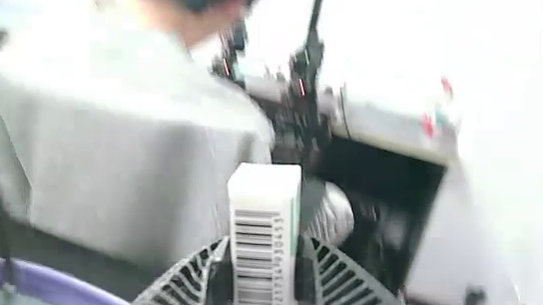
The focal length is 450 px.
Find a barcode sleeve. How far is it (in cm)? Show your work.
Location: (266, 268)
Endpoints: (232, 277), (293, 278)
Size in the image = sqrt((293 - 232)^2 + (278 - 277)^2) = 61 px
Actual size ≈ 1.7 cm
Distance from the camera = focal length * actual size / size in the image = 450 * 1.7 / 61 = 12.5 cm
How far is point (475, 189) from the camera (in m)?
1.543
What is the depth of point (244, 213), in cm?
12.2
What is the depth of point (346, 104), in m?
1.478
